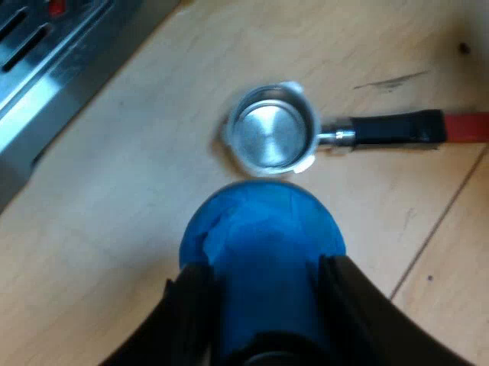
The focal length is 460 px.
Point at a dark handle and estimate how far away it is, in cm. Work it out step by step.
Pixel: (423, 126)
Endpoints: (353, 128), (444, 126)
Size in pixels = sqrt((444 - 353)^2 + (128 - 126)^2) = 91 px
Actual size ≈ 6.8 cm
Distance = focal length * actual size / size in pixels = 460 * 6.8 / 91 = 34.4 cm
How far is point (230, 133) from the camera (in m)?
0.297
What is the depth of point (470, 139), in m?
0.347
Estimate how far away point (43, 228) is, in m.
0.299
